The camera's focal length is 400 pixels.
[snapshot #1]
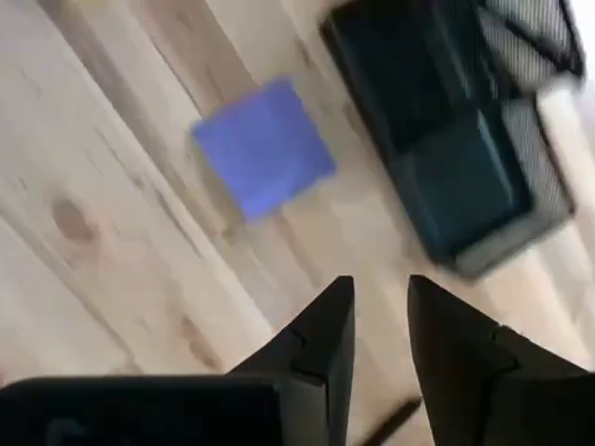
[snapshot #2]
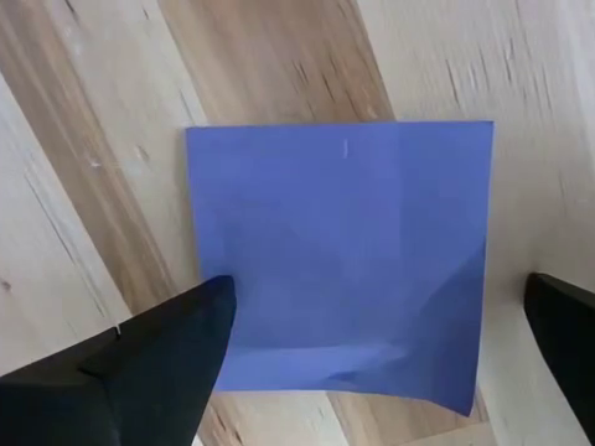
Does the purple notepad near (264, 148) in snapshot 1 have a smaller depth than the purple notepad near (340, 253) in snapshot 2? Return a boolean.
false
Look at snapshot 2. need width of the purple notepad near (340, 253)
roughly 69 mm
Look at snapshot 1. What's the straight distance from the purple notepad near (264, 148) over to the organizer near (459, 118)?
roughly 152 mm
